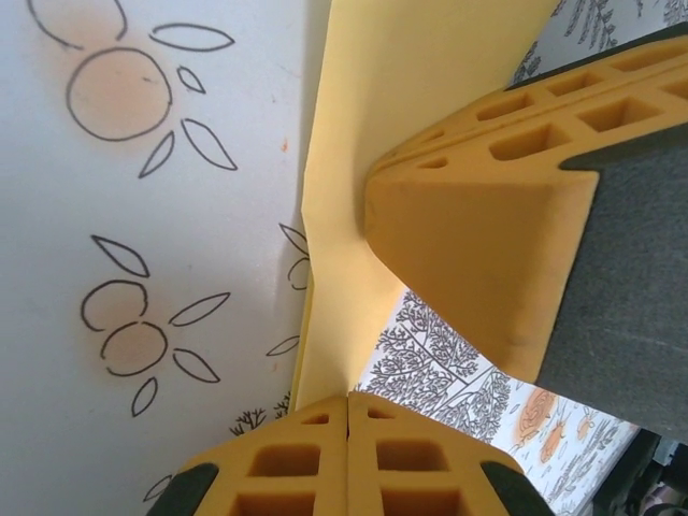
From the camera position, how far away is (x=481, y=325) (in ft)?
0.219

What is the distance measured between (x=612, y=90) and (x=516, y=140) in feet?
0.055

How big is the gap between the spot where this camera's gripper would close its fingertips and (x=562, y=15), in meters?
0.113

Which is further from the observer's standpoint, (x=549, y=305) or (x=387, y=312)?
(x=387, y=312)

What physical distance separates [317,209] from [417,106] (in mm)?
30

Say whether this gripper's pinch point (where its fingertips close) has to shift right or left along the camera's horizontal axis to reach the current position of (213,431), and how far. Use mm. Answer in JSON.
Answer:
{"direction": "left", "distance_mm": 26}

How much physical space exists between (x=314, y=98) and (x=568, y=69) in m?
0.053

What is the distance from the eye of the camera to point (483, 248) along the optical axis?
0.061 meters

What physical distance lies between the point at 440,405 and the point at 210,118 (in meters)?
0.103

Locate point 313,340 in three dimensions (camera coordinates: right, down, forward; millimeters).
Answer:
(-5, 17, 86)

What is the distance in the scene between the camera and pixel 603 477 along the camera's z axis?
285 mm

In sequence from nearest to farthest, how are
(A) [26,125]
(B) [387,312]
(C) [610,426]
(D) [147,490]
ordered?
(A) [26,125]
(D) [147,490]
(B) [387,312]
(C) [610,426]

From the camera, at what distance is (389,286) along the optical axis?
9.5cm

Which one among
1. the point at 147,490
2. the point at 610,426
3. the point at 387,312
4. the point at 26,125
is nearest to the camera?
the point at 26,125

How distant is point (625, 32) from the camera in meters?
0.130

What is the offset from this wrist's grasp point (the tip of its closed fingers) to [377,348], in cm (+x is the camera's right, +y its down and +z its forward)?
(0.7, -1.3, 0.7)

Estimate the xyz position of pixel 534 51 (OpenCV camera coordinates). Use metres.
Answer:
(0.049, -0.052, 0.105)

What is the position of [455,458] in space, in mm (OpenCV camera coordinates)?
(18, 31, 64)

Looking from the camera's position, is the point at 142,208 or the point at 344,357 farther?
the point at 344,357

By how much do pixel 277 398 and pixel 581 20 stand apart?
125mm

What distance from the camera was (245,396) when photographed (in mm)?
81

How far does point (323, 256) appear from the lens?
82mm

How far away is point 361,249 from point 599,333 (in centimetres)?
4.4

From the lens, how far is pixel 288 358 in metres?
0.085

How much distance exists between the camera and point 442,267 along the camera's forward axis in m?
0.069

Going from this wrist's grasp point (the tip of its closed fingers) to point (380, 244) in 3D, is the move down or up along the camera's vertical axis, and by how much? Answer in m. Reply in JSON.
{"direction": "up", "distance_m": 0.037}

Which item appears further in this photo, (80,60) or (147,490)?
(147,490)
